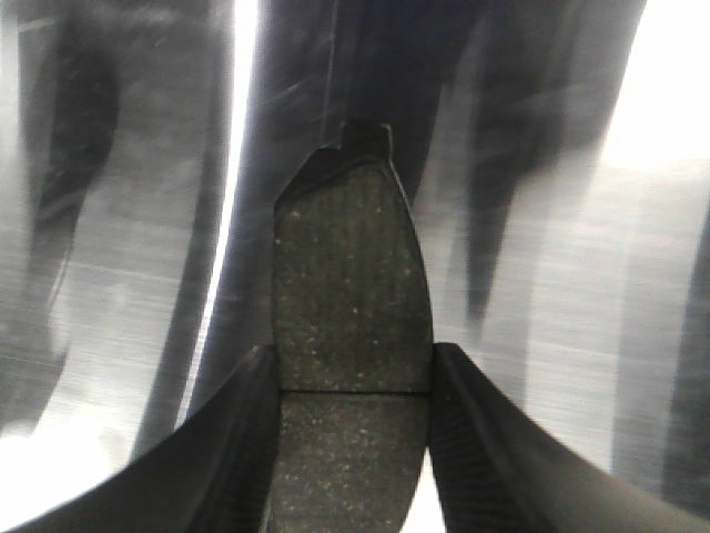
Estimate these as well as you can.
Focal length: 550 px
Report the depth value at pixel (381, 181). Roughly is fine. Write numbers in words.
eleven centimetres
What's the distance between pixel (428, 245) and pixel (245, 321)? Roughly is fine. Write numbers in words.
seven centimetres
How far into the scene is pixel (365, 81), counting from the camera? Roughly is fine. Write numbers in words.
seventeen centimetres
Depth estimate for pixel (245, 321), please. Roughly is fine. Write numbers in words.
twenty centimetres
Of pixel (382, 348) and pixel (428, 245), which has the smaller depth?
pixel (382, 348)
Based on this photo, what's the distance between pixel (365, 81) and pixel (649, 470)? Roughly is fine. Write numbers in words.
sixteen centimetres
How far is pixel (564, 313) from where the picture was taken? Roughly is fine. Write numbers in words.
eighteen centimetres
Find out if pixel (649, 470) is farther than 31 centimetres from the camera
nope
